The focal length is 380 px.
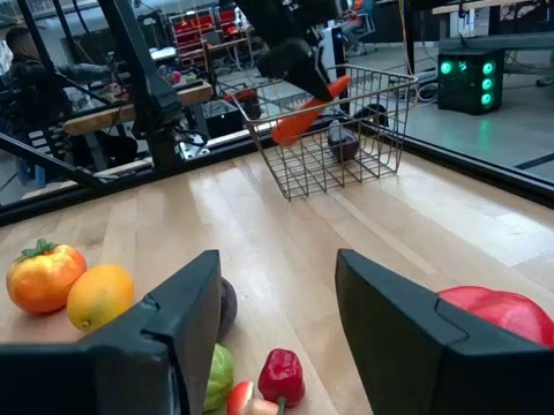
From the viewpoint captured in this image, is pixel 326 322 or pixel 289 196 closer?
pixel 326 322

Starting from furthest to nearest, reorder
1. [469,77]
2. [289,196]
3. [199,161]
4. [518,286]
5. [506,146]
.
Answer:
[469,77] > [506,146] > [199,161] > [289,196] > [518,286]

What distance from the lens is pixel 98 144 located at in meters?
2.09

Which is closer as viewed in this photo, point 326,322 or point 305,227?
point 326,322

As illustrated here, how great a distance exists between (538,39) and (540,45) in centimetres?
4.9

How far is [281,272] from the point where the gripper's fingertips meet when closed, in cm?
27.3

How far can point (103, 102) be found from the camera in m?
2.09

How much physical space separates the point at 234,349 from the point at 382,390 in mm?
233

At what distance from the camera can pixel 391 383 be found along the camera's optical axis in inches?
3.06

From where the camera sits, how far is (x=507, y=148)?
2.65 m

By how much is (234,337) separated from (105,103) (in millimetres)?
2137

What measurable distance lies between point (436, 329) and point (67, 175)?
0.76m

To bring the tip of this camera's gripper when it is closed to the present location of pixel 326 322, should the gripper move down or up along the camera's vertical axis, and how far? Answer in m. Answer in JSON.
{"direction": "down", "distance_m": 0.074}

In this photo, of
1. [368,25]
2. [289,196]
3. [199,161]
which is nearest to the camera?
[289,196]

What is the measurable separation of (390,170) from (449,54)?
3.44 meters

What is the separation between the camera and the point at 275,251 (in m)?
0.42

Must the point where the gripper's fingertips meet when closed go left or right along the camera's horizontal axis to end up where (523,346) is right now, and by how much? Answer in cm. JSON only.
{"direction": "right", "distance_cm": 3.7}

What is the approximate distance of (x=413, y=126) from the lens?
343.2 centimetres

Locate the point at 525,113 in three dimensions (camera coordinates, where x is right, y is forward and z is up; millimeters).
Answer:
(1961, 3148, 747)

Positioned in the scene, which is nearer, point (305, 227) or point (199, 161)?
point (305, 227)

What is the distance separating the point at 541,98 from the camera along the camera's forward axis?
3.40 meters

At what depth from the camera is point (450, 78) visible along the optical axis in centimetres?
351.3

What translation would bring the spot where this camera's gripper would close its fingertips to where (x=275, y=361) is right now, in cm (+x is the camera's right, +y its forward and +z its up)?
(-0.2, 14.2, -8.5)

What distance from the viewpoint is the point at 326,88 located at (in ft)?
1.76

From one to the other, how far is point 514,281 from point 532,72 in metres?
3.85

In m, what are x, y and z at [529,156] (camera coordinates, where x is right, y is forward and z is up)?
(1.564, 2.478, 0.321)

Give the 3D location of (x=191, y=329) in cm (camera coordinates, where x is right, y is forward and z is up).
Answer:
(-1.6, 6.9, -2.3)
